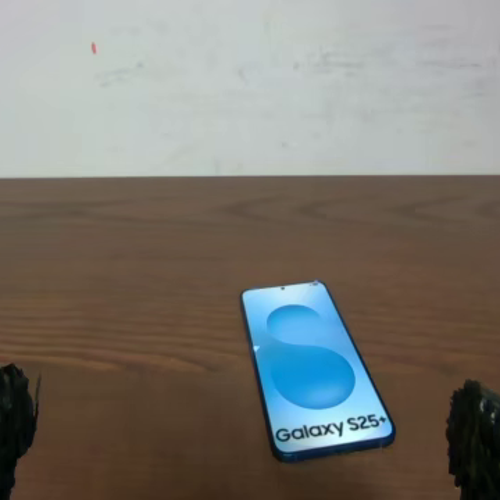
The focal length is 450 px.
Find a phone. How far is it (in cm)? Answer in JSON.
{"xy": [328, 418], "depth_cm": 27.5}
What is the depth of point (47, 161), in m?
0.61
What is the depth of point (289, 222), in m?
0.50
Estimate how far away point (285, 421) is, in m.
0.27
